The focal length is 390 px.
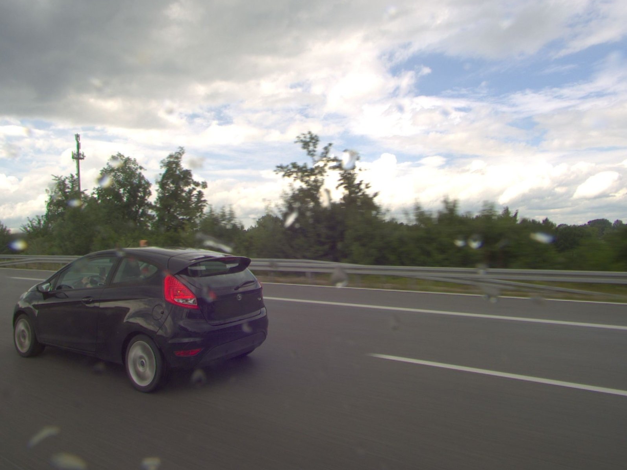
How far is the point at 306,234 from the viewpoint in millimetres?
22399

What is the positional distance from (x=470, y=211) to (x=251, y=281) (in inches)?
696

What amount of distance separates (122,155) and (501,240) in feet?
152

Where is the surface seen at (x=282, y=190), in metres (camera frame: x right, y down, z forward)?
(-1.76, -2.40, 21.63)

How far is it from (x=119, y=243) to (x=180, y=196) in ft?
39.2

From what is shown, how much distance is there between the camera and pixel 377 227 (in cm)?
2008

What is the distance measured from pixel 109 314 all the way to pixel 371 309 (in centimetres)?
621

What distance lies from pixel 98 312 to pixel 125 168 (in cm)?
5310

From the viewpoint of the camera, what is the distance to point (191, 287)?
13.1 feet

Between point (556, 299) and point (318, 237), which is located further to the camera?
point (318, 237)

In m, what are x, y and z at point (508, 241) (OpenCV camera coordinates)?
(9.17, 0.33, 18.87)

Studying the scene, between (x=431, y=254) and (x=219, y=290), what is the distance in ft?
54.6

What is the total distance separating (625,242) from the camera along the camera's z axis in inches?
656

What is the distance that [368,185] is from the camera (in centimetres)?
3173

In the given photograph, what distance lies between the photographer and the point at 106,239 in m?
31.0

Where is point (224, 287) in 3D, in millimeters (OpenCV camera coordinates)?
(-817, 466, 3483)

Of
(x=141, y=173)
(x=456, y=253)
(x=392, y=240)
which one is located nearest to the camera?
(x=456, y=253)

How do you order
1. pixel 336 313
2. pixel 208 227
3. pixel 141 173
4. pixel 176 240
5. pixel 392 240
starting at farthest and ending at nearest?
pixel 141 173 → pixel 176 240 → pixel 208 227 → pixel 392 240 → pixel 336 313

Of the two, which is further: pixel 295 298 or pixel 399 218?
pixel 399 218

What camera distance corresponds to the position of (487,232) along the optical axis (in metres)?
18.8

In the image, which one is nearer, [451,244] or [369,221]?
[451,244]

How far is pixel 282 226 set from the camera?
905 inches

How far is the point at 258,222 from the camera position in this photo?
74.8 ft
